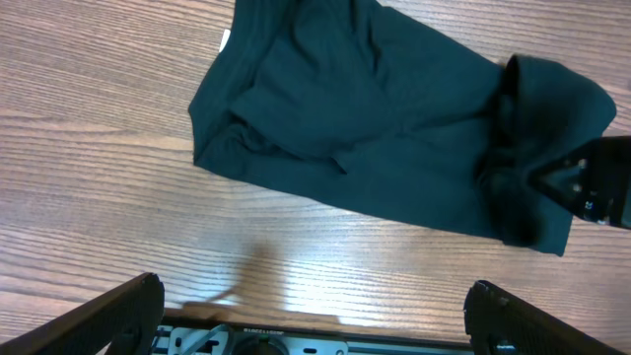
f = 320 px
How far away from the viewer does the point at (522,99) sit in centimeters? 37.9 cm
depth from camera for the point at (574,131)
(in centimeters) 36.1 cm
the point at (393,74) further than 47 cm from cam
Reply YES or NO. NO
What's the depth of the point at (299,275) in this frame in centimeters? 38.7 cm
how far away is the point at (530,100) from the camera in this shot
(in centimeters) 37.9 cm
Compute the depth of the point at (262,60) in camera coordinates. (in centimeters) 35.5 cm
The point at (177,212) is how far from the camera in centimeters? 36.0 cm
